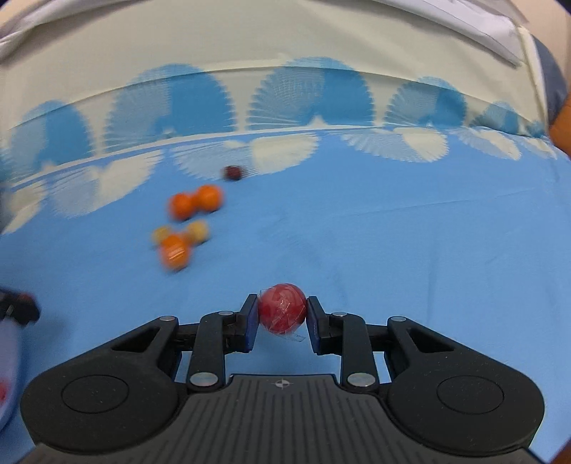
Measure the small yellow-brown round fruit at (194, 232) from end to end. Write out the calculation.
True size ≈ 2.9 cm
Edge pixels: (184, 236), (208, 229)
Apparent size = sqrt((208 - 184)^2 + (236 - 229)^2) = 25 px
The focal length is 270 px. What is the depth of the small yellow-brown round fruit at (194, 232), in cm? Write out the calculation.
Distance = focal length * true size / apparent size = 270 * 2.9 / 25 = 31.3 cm
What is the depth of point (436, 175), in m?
0.39
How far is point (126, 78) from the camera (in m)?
0.38
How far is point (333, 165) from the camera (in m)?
0.41
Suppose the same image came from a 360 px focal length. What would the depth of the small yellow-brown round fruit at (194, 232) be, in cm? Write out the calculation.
Distance = focal length * true size / apparent size = 360 * 2.9 / 25 = 41.8 cm
